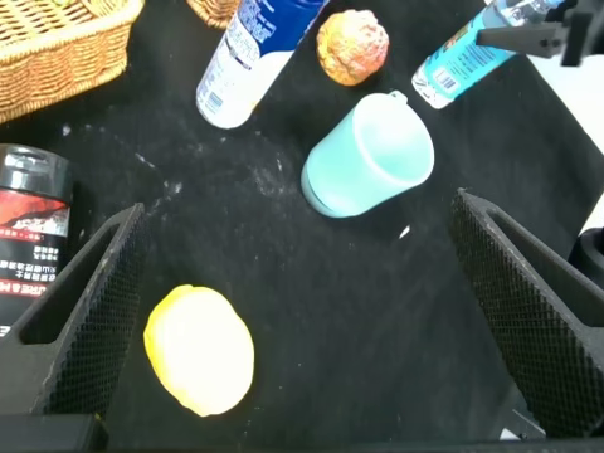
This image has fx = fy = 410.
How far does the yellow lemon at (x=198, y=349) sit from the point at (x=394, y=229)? About 25.2 cm
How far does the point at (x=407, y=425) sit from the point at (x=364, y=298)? About 10.9 cm
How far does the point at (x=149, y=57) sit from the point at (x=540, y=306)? About 35.0 cm
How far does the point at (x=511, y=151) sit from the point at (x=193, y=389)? About 53.4 cm
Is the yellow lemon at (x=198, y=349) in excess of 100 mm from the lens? Yes
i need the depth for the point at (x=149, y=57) About 34.1 cm
